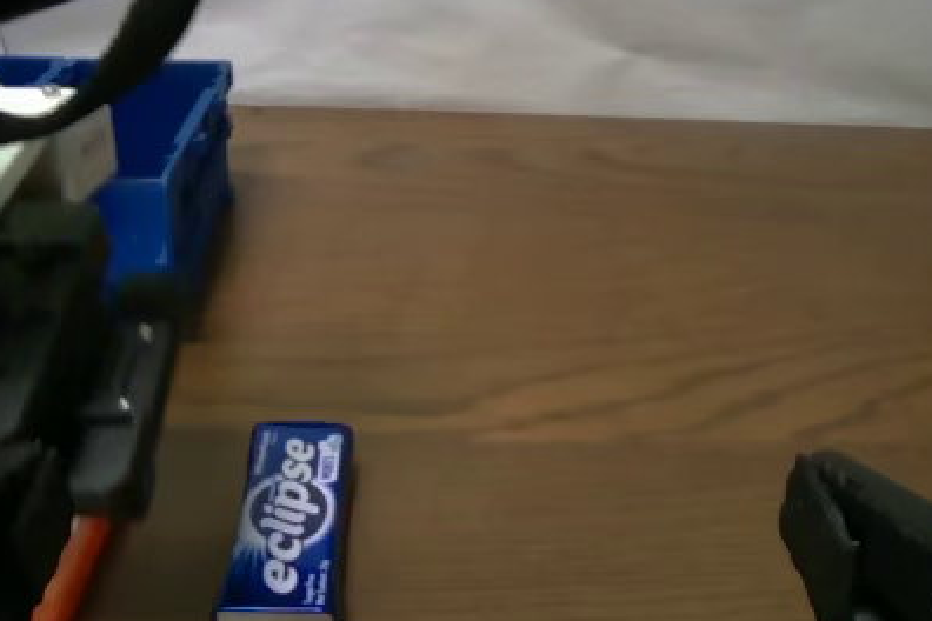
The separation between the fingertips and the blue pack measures 0.17 meters.
